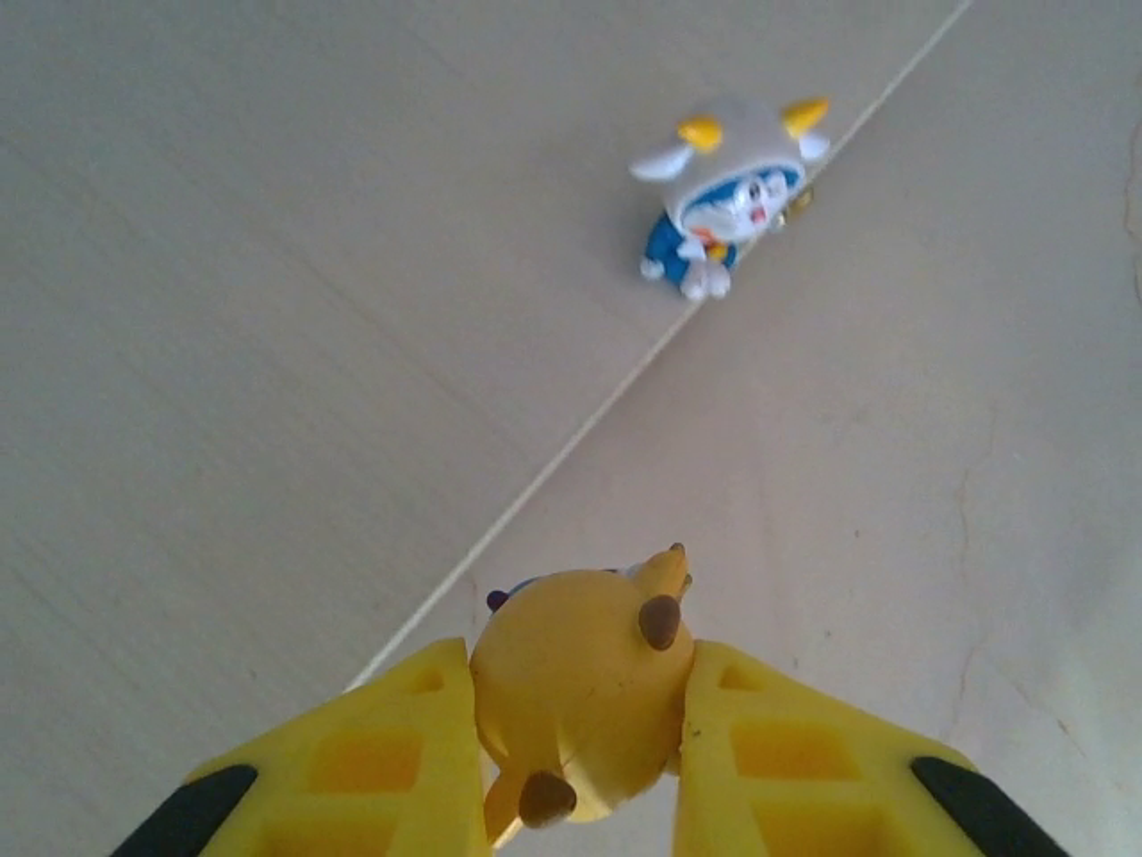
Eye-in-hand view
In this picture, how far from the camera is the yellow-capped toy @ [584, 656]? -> From the lens, the yellow-capped toy @ [584, 656] is about 7.9 cm away.
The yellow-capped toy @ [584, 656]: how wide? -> The physical width of the yellow-capped toy @ [584, 656] comes out to 2.4 cm.
